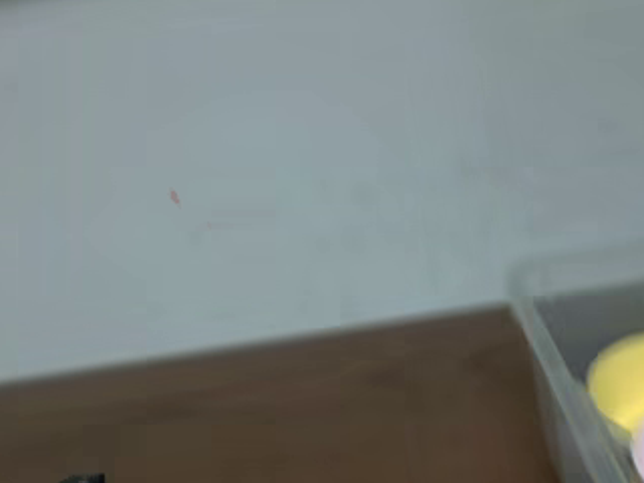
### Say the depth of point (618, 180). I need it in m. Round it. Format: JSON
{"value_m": 0.60}

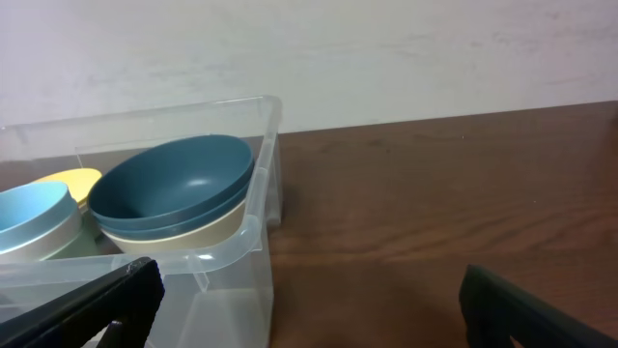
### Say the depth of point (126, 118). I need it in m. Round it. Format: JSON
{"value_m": 0.38}

